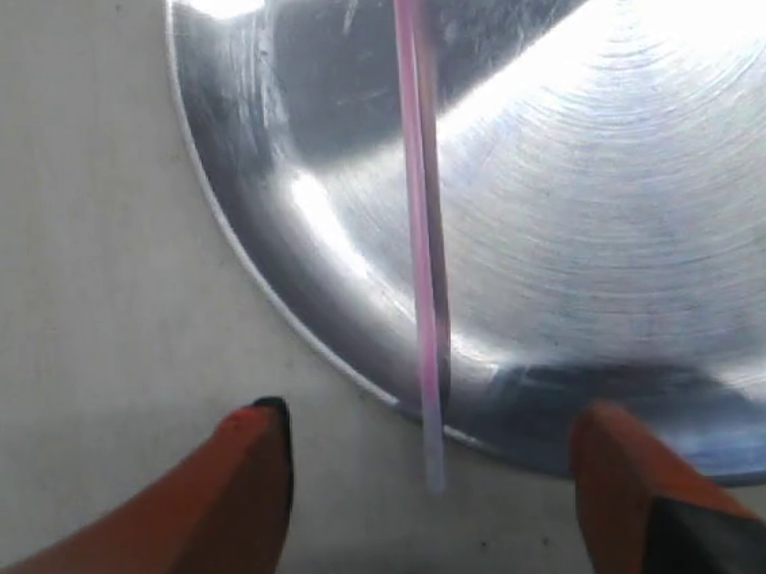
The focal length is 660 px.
How far laterally do the gripper fingers have to travel to be aligned with the plate seen at [654, 150] (cm)? Leave out the unit. Count left as positive.
-5.7
How far is it, along the gripper's heading, from the fingertips to the plate seen at [654, 150] (cm)? Leave out the unit.
7.5
Gripper-frame vertical error to the plate seen at [654, 150] (cm)? Leave out the unit. Positive means down.
-3.9
